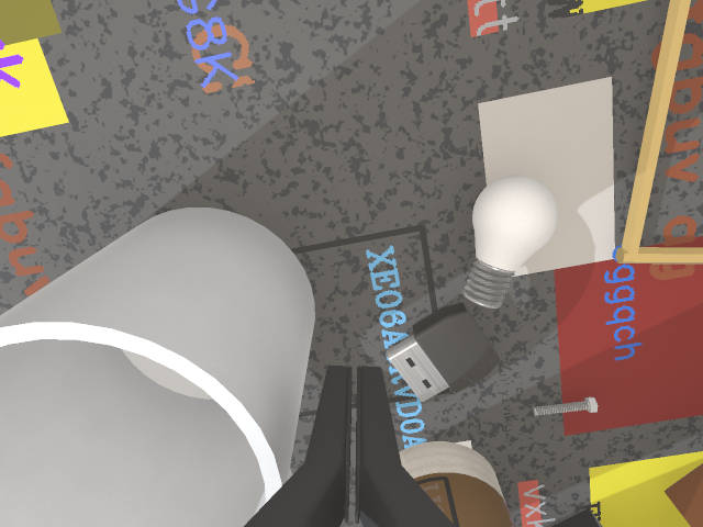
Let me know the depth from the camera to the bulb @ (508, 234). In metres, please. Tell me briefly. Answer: Around 0.128m.
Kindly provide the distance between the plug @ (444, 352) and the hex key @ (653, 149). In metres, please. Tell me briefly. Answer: Straight line: 0.082m.
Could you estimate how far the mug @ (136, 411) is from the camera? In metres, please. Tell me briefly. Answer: It's 0.149m away.
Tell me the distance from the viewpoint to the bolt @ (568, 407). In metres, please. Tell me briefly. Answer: 0.167m, roughly.
